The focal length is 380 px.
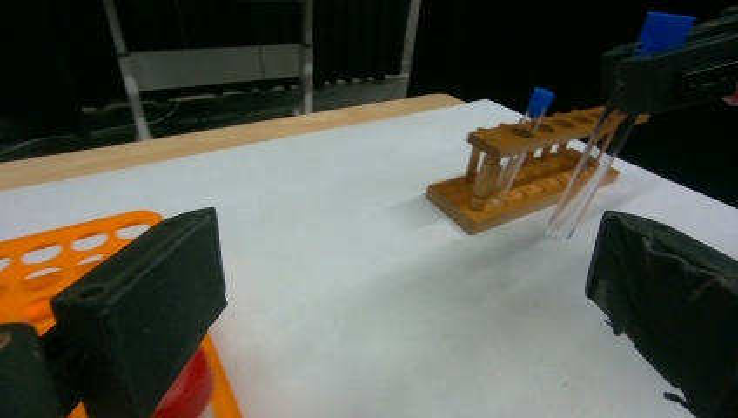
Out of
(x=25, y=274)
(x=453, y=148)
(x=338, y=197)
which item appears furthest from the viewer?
(x=453, y=148)

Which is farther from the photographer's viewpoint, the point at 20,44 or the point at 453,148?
the point at 20,44

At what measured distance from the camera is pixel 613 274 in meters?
0.07

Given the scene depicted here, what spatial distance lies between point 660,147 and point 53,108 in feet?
6.24

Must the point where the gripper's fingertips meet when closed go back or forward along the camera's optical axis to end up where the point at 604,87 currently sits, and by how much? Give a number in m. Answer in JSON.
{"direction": "forward", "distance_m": 0.061}

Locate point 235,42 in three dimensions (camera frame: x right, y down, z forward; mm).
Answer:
(-657, -829, 1870)

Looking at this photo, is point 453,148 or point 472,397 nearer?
point 472,397

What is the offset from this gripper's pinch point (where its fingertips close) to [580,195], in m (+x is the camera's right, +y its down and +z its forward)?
(0.100, -0.013, 0.083)

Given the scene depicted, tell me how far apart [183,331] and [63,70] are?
163.6cm

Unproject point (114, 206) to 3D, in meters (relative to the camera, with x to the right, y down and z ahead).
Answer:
(-0.217, -0.002, 0.320)

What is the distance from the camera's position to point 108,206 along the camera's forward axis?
0.32 metres

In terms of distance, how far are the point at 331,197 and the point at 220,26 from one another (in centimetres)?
178.8

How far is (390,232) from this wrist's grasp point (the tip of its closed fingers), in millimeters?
219

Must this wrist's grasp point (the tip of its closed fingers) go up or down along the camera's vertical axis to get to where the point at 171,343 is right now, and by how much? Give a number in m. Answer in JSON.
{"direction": "down", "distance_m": 0.017}

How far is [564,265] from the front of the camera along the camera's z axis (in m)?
0.32

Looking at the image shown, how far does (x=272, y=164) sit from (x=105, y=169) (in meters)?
0.17

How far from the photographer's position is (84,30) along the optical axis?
162.1 centimetres

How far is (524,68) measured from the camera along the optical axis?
44.22 inches

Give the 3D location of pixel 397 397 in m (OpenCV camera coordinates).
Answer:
(0.017, 0.106, 0.211)

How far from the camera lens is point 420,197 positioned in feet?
1.25

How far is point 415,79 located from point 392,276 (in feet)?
4.74

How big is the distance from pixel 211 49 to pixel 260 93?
657mm

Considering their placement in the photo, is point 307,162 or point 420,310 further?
point 307,162

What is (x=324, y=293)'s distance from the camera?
268 millimetres

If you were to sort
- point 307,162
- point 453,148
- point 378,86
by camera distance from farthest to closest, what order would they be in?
point 378,86 → point 453,148 → point 307,162

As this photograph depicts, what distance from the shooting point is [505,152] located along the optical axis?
0.966ft

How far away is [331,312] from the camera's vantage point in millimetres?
255
